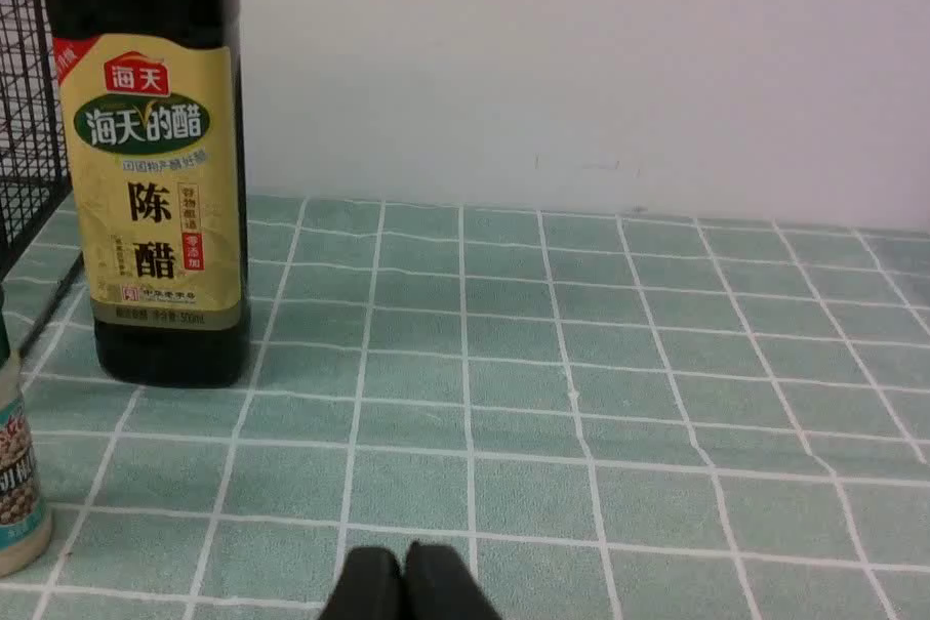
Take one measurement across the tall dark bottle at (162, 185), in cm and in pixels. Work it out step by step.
Physical size ~ 6.6 cm
Edges: (75, 189), (243, 182)
Size in the image = sqrt((243 - 75)**2 + (189 - 182)**2) = 168 px
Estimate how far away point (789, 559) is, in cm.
34.7
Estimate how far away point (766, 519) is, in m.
0.365
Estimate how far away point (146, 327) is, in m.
0.402
